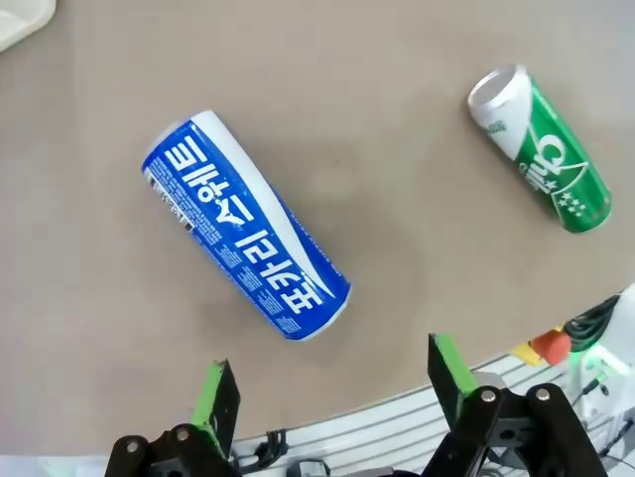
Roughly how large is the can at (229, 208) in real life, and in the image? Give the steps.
Physical span ~ 12.7 cm
Endpoints: (169, 131), (324, 328)
Apparent span = sqrt((324 - 169)**2 + (328 - 131)**2) = 251 px
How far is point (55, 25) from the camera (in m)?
0.16
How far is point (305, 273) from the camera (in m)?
0.18
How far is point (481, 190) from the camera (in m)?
0.25
